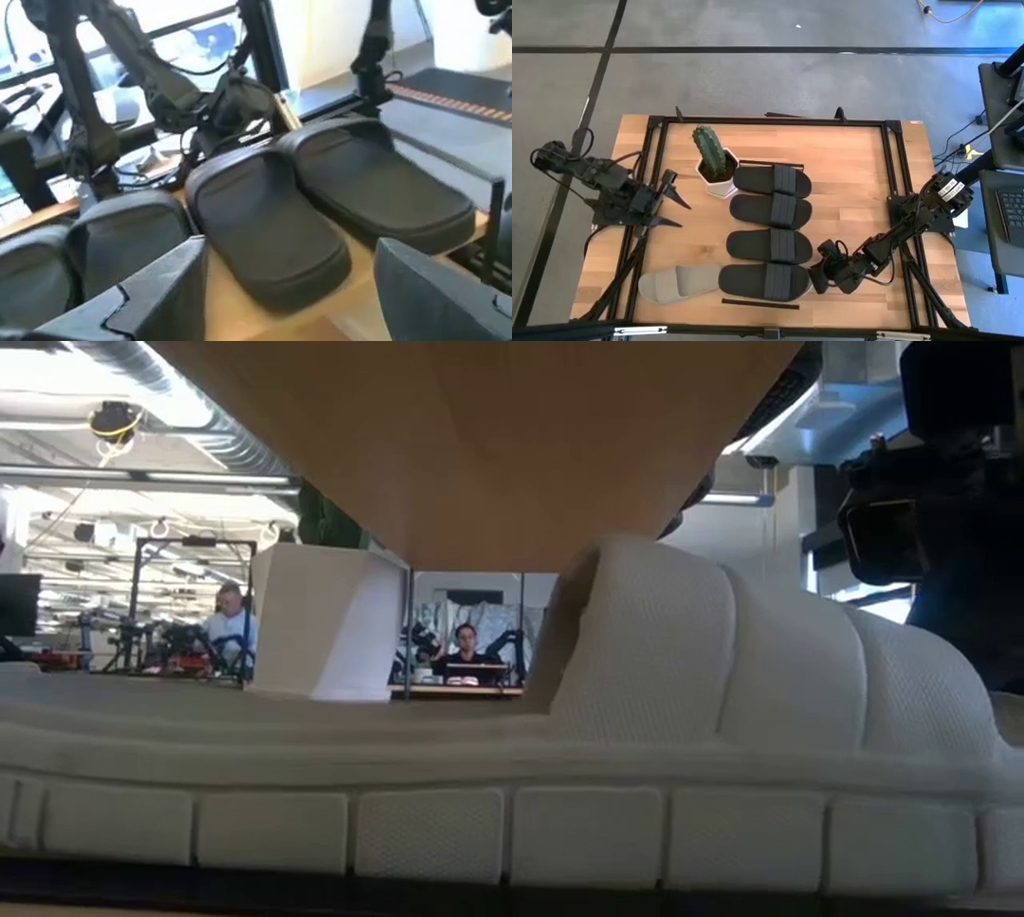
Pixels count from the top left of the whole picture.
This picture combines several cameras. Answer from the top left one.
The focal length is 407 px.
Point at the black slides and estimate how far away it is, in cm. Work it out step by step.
Pixel: (276, 229)
Edges: (221, 257), (308, 202)
Span in pixels = sqrt((308 - 221)^2 + (257 - 202)^2) = 103 px
True span: about 8.1 cm
Depth = focal length * true span / span in pixels = 407 * 8.1 / 103 = 32.0 cm
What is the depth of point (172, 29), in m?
3.291
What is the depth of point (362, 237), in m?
0.291
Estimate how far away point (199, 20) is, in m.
3.333
